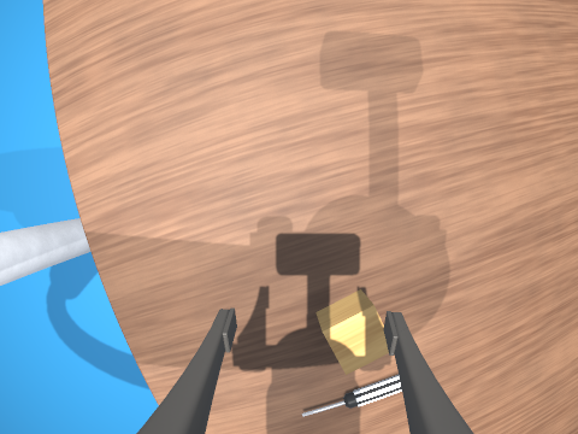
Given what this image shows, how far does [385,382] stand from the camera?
0.267m

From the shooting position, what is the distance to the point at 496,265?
0.899ft

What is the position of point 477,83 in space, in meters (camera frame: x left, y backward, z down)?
(-0.161, -0.261, -0.118)

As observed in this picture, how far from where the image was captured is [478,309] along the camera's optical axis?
0.276 meters

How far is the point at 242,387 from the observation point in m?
0.273

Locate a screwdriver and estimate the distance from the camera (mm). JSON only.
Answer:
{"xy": [366, 394], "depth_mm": 264}

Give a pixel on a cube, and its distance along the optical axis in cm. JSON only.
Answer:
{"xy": [353, 330], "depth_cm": 23.1}

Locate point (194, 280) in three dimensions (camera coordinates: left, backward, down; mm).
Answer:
(74, -265, 49)

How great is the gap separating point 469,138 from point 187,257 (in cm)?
24.9

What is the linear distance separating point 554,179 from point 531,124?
0.189 ft

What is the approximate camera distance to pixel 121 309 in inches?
10.41

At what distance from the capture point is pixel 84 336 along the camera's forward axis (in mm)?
1055

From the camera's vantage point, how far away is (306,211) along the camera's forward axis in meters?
0.264

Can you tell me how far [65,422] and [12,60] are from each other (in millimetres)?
1442

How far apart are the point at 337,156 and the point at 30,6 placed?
1485 millimetres

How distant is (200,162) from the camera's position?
25.9 centimetres
